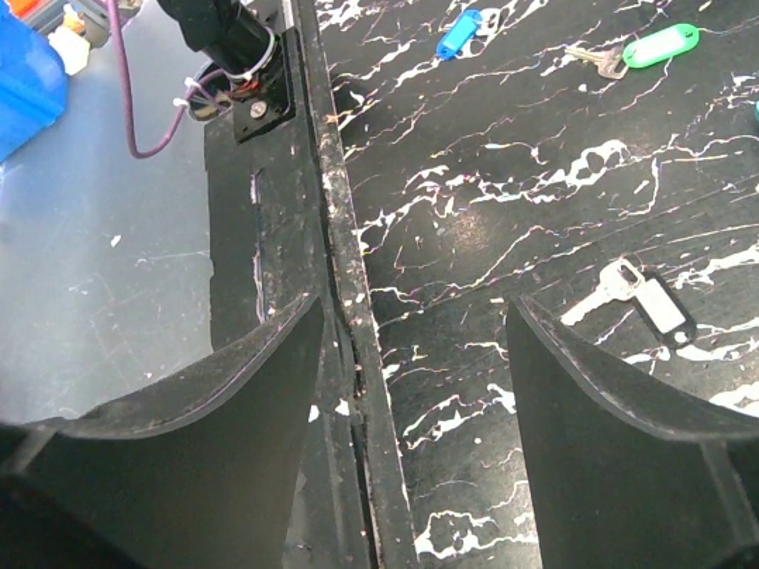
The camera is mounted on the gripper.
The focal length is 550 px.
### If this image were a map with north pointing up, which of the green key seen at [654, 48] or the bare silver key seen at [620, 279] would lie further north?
The green key.

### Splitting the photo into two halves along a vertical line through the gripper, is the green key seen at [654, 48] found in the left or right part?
Right.

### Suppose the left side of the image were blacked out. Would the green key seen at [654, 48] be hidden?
No.

